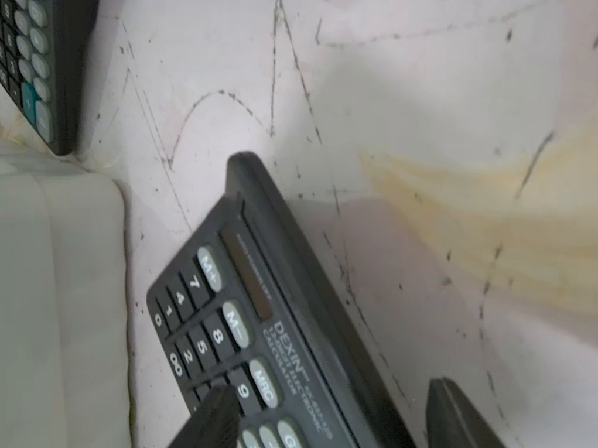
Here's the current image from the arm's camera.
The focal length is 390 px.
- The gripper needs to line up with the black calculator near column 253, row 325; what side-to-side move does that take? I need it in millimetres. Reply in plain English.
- Lining my fingers up with the black calculator near column 253, row 325 takes a sideways move of 23 mm left.
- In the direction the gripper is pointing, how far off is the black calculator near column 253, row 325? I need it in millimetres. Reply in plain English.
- In the gripper's forward direction, the gap from the tips to the black calculator near column 253, row 325 measures 25 mm.
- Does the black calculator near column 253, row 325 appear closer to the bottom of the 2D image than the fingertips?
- No.
